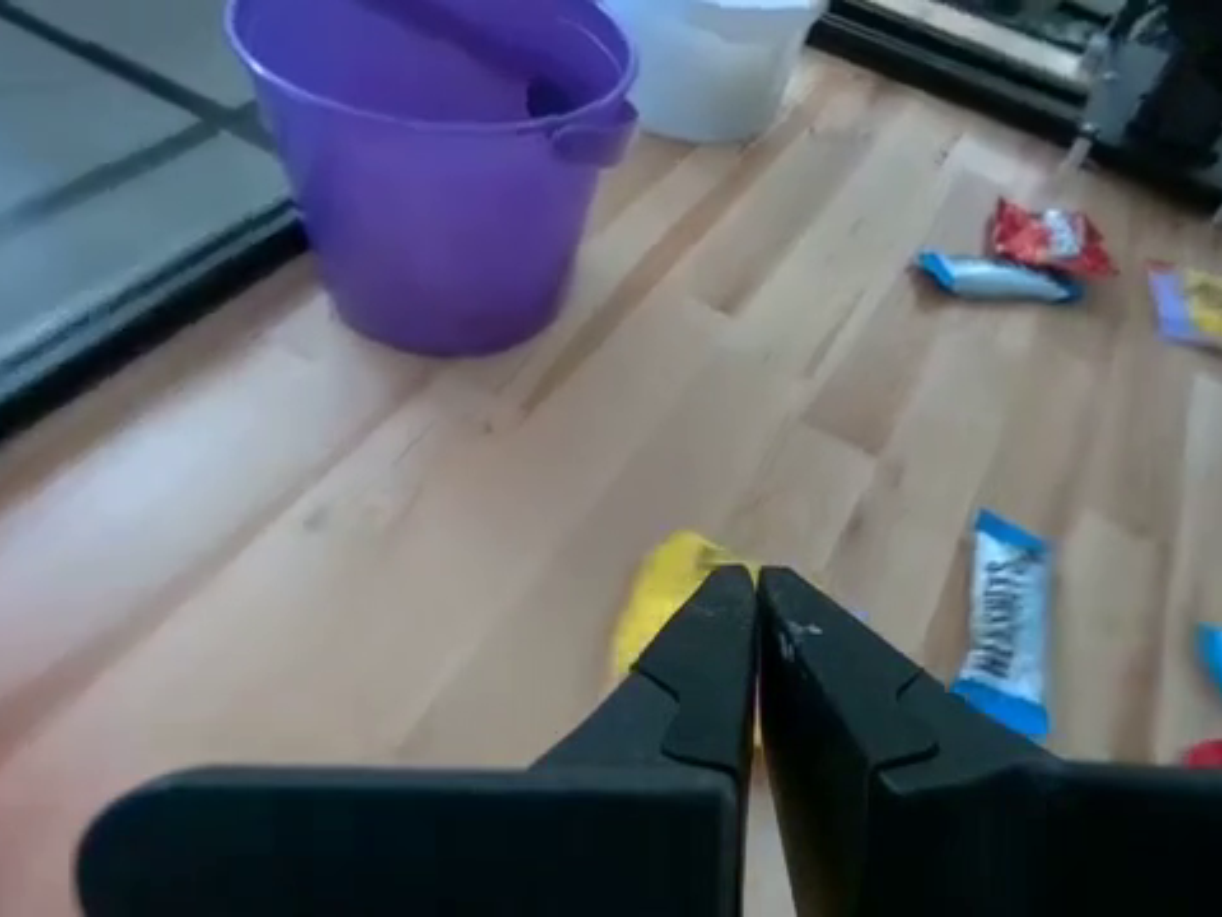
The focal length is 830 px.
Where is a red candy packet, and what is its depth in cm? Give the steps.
Location: (1050, 238)
Edges: (992, 225), (1106, 251)
Apparent size = √((1106 − 992)² + (251 − 225)²) = 117 px
Physical size ≈ 6.5 cm
Distance from the camera = focal length × physical size / apparent size = 830 × 6.5 / 117 = 46.1 cm
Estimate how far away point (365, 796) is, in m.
0.034
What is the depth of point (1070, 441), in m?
0.391
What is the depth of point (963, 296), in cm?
45.0
